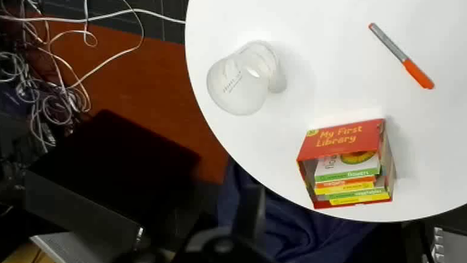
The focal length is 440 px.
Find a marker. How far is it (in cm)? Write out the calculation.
Location: (402, 55)
Opposite edges: (371, 23), (431, 89)
Apparent size = √((431 − 371)² + (89 − 23)²) = 89 px
Actual size ≈ 14.0 cm
Distance from the camera = focal length × actual size ÷ apparent size = 440 × 14.0 ÷ 89 = 69.2 cm
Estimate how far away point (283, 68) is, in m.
0.728
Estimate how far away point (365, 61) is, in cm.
69.3
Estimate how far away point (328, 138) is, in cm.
73.6
